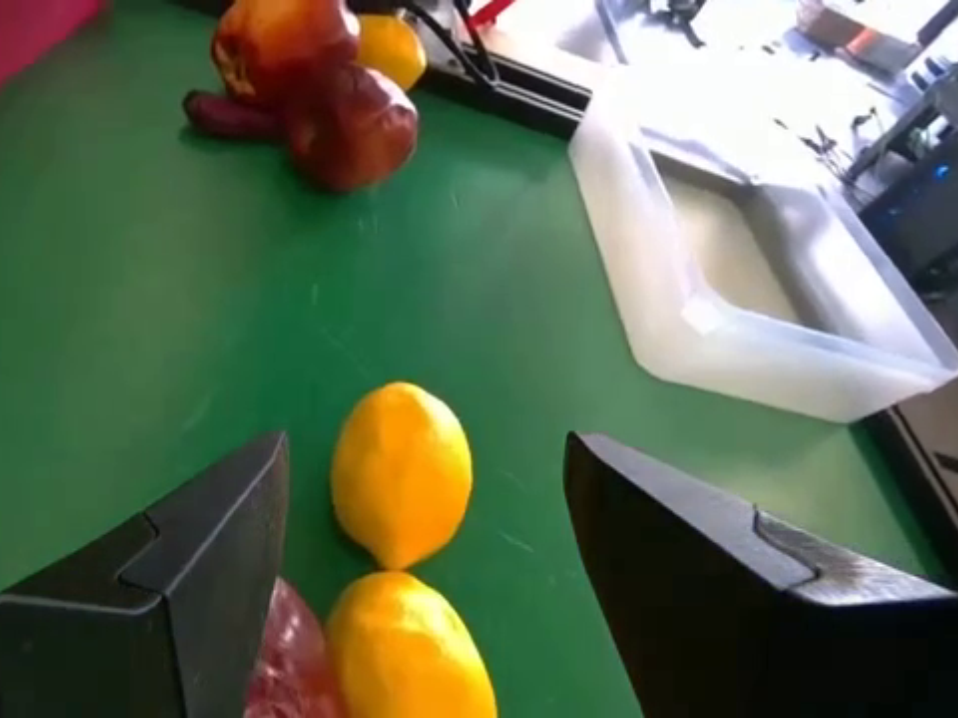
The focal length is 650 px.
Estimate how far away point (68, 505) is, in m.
0.218
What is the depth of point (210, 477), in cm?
8.5
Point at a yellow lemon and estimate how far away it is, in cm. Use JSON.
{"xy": [392, 52], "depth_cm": 41.6}
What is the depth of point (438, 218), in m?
0.399
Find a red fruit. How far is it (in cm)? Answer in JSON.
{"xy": [352, 120], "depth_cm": 34.0}
